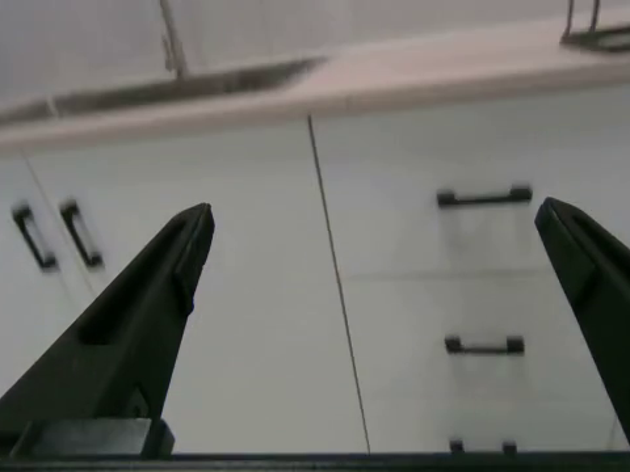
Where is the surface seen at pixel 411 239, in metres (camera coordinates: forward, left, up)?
(0.492, -0.112, -0.004)

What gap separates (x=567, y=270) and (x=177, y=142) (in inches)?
18.12

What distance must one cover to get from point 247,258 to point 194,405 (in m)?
0.312

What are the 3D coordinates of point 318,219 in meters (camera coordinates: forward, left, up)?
(0.505, -0.004, 0.018)

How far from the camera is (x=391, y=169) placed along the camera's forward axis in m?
0.458

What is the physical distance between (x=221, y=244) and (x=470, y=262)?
1.008 feet

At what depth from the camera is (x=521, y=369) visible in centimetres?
54.4

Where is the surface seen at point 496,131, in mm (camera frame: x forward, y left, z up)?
(415, -181, 104)

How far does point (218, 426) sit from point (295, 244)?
15.30 inches

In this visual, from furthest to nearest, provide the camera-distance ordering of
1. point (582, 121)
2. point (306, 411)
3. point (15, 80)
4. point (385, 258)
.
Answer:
1. point (15, 80)
2. point (306, 411)
3. point (385, 258)
4. point (582, 121)

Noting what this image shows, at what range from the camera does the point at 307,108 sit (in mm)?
441

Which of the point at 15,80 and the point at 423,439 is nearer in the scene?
the point at 423,439

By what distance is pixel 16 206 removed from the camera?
0.591m

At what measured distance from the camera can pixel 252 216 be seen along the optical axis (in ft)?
1.712

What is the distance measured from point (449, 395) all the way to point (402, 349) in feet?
0.344

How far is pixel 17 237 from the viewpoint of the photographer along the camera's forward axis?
61.7 centimetres

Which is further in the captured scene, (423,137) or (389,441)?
(389,441)

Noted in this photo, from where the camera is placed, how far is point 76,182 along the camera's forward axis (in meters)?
0.551

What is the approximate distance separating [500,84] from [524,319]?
0.284m

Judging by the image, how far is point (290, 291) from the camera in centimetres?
56.2

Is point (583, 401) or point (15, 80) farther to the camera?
point (15, 80)

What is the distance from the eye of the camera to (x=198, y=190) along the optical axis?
20.43 inches

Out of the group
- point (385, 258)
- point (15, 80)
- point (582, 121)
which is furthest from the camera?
point (15, 80)
